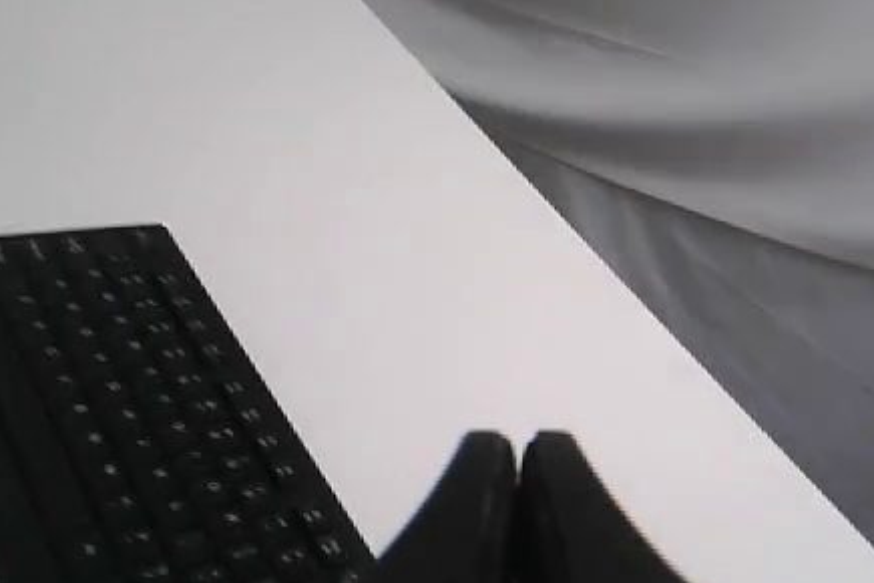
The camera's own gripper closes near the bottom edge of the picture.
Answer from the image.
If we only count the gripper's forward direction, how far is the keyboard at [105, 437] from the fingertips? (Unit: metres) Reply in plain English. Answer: Ignoring sideways offset, the keyboard is ahead of the fingertips along the gripper's axis by 0.300m.
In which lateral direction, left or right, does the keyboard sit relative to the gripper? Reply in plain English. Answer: With the gripper as reference, the keyboard sits to the left.
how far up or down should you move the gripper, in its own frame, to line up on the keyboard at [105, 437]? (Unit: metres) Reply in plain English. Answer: The up/down offset of the keyboard at [105, 437] from the tool axis, in gripper coordinates, is 0.152m down.
